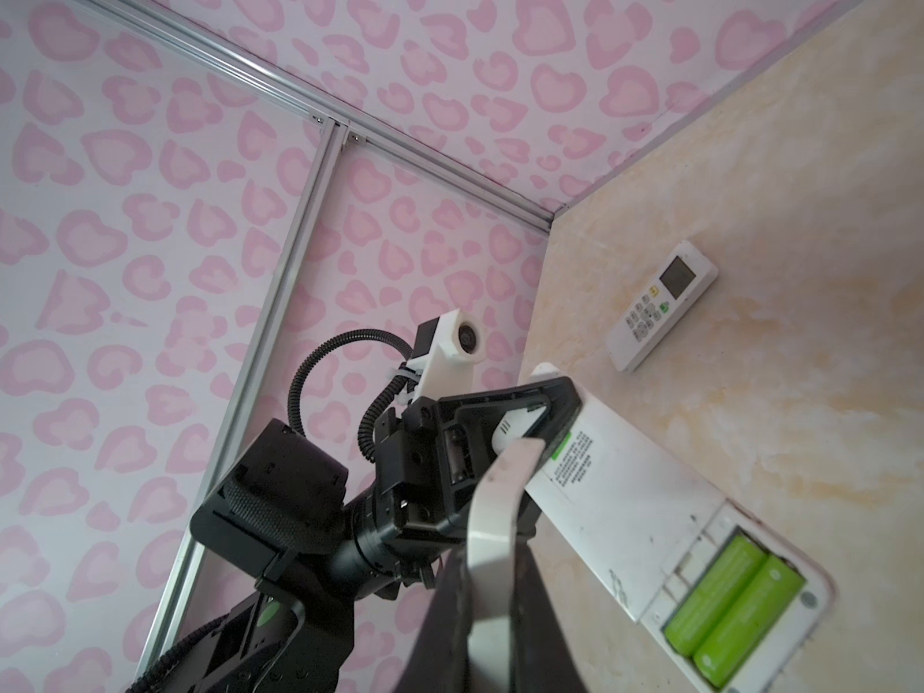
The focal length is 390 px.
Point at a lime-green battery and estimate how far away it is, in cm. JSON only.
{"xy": [730, 573], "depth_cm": 12.8}
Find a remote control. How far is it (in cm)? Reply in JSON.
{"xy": [684, 278], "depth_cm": 36.7}
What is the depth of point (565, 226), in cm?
65.6
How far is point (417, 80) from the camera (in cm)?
54.6
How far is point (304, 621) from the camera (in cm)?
21.8
